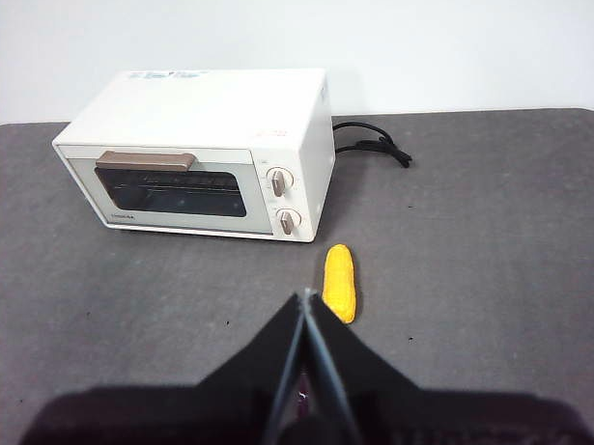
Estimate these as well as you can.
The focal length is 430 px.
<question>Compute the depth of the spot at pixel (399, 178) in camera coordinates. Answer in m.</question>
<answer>Around 0.774 m.</answer>
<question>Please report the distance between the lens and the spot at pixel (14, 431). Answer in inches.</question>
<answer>Close to 21.2 in.</answer>
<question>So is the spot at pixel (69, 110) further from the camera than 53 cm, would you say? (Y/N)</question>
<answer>Y</answer>
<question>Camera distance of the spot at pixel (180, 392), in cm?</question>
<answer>About 5.8 cm from the camera.</answer>
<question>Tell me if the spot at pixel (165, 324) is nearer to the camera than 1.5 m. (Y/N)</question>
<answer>Y</answer>
